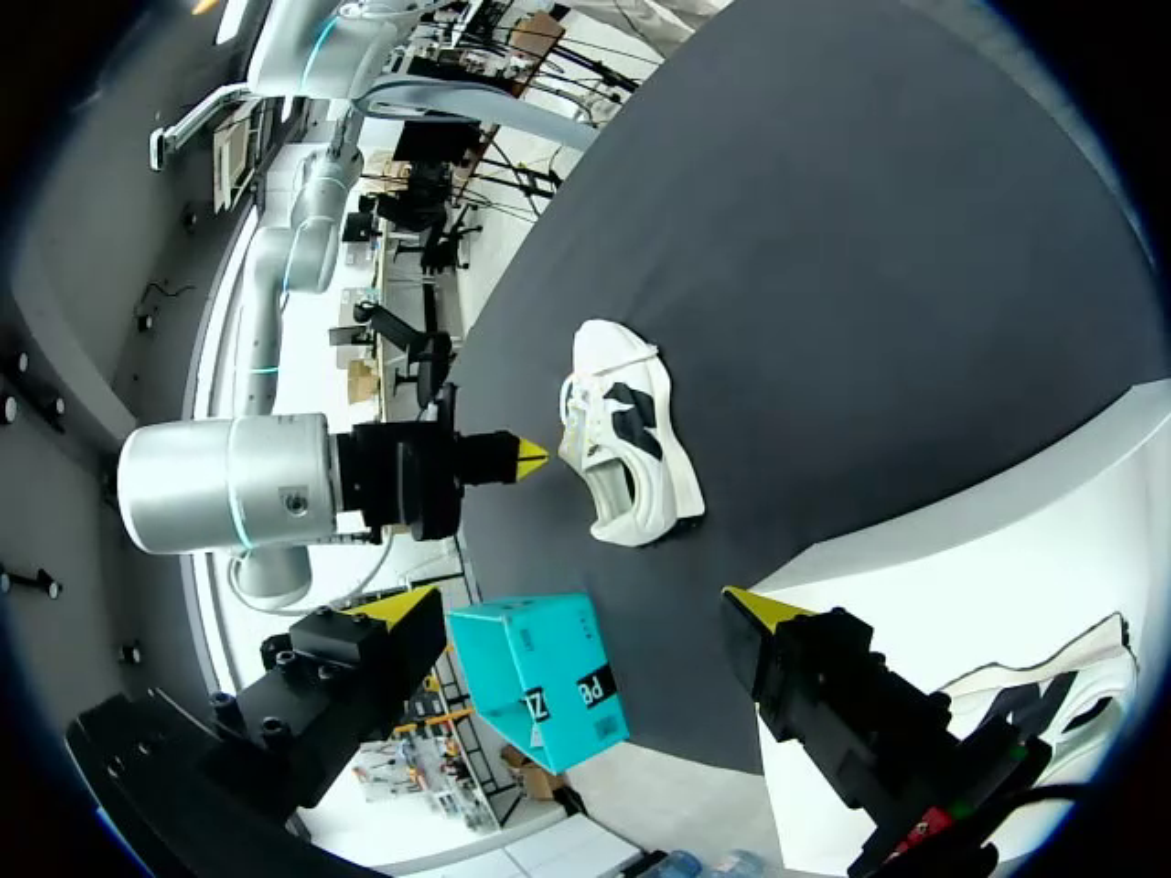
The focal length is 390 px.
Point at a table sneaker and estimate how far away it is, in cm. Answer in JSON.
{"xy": [632, 460], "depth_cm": 39.4}
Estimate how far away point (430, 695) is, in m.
2.31
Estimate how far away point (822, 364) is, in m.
0.29
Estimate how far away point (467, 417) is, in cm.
101.1
